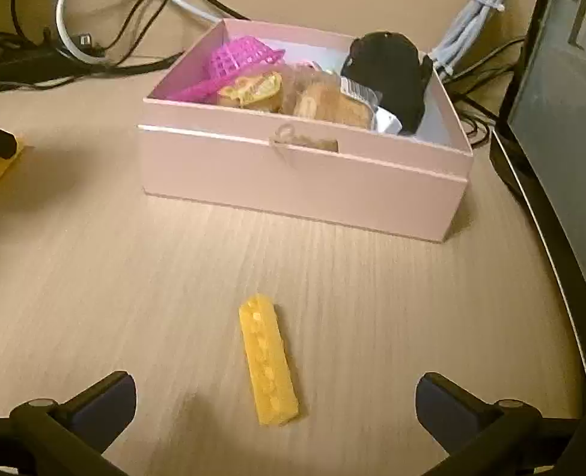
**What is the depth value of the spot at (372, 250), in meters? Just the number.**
0.28

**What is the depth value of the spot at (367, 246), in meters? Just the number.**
0.28

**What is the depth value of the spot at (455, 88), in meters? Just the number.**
0.43

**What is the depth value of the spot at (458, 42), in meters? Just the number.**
0.39

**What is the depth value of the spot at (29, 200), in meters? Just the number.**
0.28

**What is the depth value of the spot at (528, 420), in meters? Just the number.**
0.08

